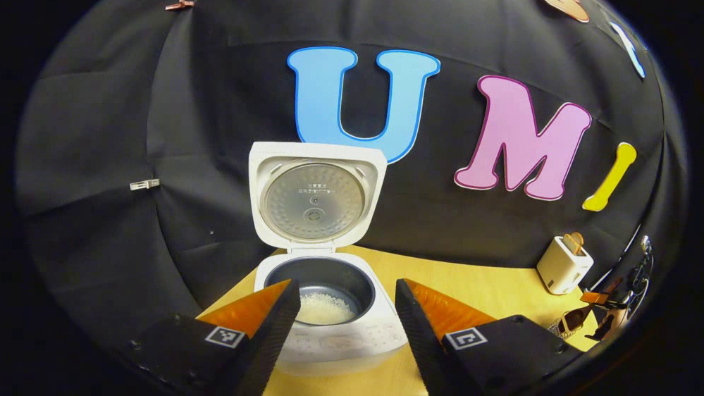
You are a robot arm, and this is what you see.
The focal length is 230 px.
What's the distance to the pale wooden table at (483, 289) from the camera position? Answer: ~544 mm.
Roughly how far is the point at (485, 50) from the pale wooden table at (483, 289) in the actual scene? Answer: ~696 mm.
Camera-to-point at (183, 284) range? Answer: ~565 mm.
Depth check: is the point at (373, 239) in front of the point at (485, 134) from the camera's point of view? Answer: No.
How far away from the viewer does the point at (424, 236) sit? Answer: ~606 mm.
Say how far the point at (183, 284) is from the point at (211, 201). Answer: ~360 mm.
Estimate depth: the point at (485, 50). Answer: ~290 mm.
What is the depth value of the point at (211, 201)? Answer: ~632 mm.
